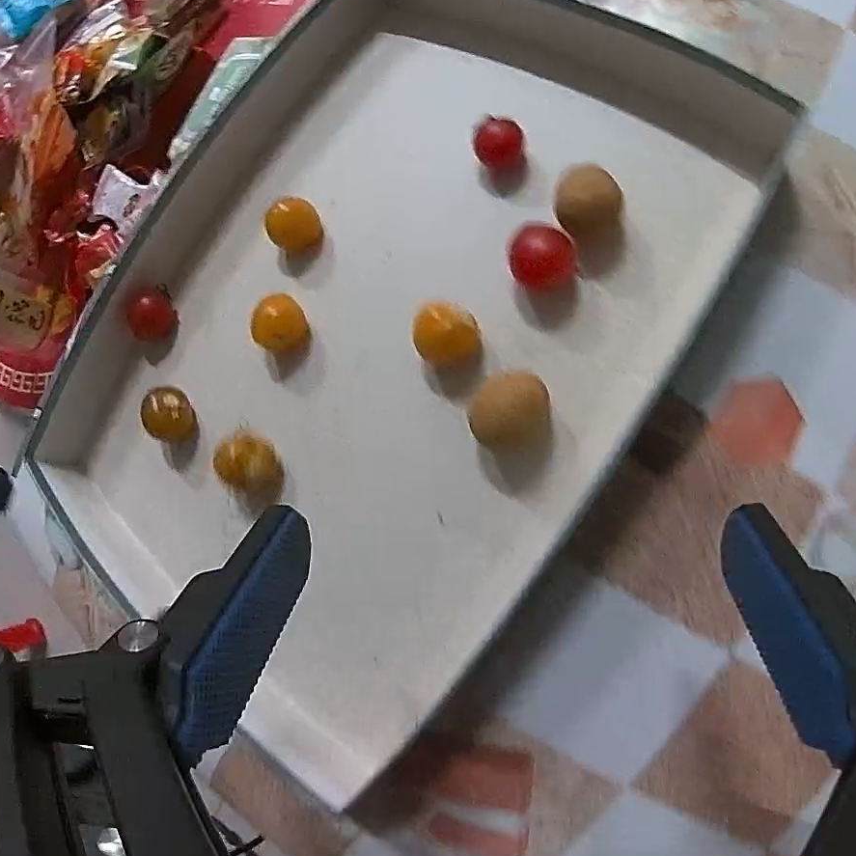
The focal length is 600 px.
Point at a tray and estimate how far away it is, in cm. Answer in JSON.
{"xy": [364, 107], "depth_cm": 24.3}
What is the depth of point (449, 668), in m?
0.18
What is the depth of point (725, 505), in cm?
18.4
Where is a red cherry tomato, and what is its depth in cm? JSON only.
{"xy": [540, 256], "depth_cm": 19.0}
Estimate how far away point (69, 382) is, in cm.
21.2
